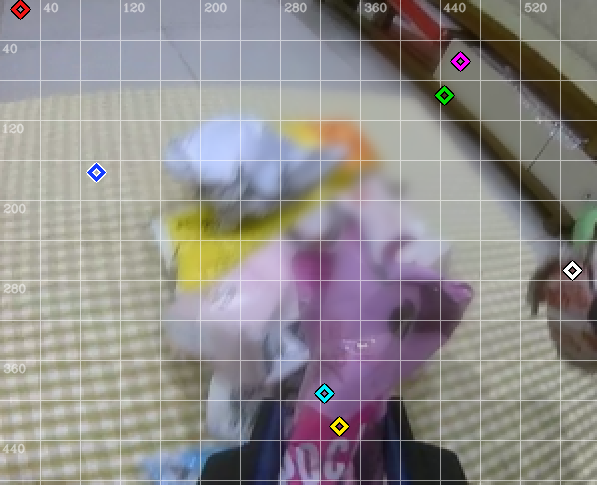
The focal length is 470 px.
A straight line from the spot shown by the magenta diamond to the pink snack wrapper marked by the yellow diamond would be 152.4 centimeters long.
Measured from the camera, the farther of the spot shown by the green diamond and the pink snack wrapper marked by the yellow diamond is the spot shown by the green diamond.
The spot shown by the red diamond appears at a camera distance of 140.2 centimeters.
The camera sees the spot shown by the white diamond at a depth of 17.2 centimeters.
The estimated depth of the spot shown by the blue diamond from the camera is 31.5 centimeters.
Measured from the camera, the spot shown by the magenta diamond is 138.1 centimeters away.
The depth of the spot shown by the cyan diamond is 9.8 centimeters.
